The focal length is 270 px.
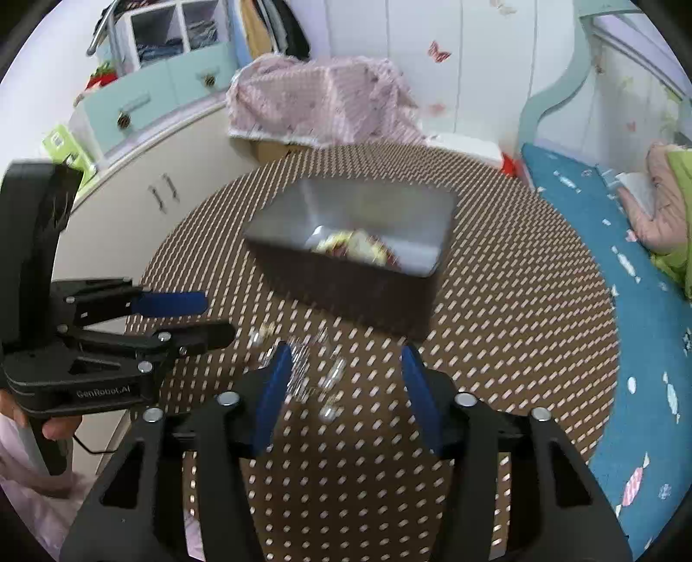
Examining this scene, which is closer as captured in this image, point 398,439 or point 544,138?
point 398,439

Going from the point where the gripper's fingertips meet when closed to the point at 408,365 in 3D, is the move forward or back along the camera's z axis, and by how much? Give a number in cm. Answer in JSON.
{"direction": "back", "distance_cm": 2.1}

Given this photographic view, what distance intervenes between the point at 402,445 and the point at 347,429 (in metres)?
0.038

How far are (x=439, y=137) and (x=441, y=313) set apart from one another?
1.398 m

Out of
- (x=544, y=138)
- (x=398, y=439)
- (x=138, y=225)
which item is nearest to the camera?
(x=398, y=439)

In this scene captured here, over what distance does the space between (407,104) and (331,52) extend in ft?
1.951

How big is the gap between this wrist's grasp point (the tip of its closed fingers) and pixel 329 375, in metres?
0.058

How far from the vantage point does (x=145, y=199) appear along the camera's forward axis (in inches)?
27.34

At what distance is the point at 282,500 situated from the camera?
124mm

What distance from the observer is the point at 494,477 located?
41mm

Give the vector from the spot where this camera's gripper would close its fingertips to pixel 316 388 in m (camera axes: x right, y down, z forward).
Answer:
(-0.021, 0.038, 0.047)

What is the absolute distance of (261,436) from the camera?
0.221 feet

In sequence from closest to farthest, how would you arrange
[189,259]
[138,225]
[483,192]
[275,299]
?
[275,299], [189,259], [483,192], [138,225]

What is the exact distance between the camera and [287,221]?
236 mm

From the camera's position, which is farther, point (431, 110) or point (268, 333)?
point (431, 110)

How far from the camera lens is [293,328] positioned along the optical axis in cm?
21.2

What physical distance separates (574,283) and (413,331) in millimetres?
198

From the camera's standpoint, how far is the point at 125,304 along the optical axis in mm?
137

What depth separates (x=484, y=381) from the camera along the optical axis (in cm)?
16.4

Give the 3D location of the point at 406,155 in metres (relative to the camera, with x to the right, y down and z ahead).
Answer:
(0.102, -0.209, 0.400)

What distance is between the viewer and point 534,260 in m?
0.231

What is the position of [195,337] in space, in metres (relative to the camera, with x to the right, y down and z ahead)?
(-0.082, 0.031, 0.128)

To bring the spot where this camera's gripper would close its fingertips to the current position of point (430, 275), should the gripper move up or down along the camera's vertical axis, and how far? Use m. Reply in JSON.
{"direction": "up", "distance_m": 0.040}

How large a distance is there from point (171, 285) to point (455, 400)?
300mm

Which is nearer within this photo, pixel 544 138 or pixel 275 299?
pixel 275 299

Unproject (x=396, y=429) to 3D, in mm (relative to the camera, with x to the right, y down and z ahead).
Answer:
(33, 96, 152)

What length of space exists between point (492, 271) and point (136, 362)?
0.274 m
